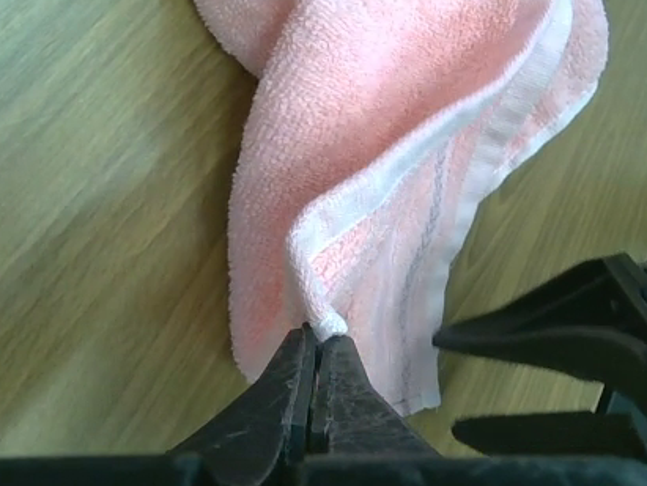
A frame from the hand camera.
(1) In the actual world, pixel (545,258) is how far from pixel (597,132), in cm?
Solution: ~10.7 cm
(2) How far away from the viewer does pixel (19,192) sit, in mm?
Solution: 171 mm.
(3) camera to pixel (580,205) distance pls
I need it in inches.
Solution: Looks like 15.5 in.
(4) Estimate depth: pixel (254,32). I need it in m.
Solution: It's roughly 0.202 m from the lens.
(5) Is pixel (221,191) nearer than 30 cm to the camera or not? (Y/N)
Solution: Y
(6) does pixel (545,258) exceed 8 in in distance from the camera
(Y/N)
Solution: Y
